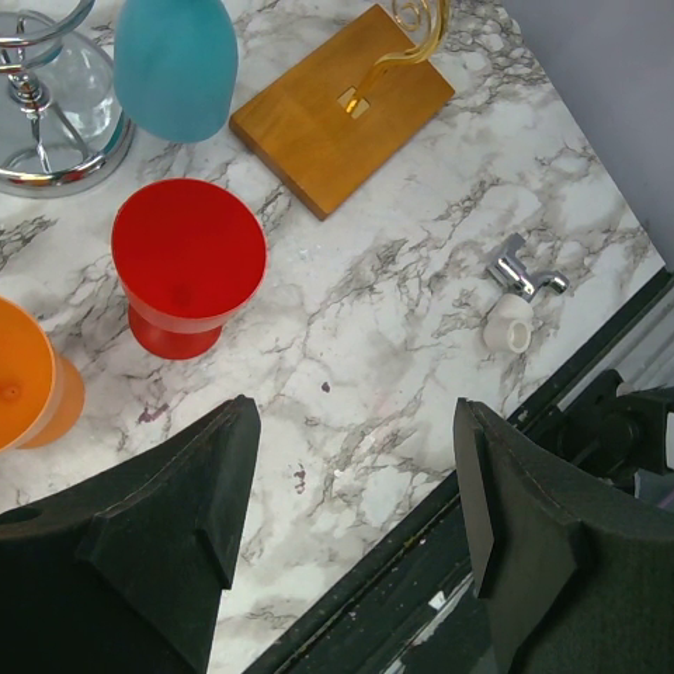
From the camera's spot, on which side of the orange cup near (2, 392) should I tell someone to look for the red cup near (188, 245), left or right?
right
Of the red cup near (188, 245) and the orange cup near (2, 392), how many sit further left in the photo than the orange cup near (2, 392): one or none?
none
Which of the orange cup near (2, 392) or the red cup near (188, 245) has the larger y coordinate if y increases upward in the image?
the red cup
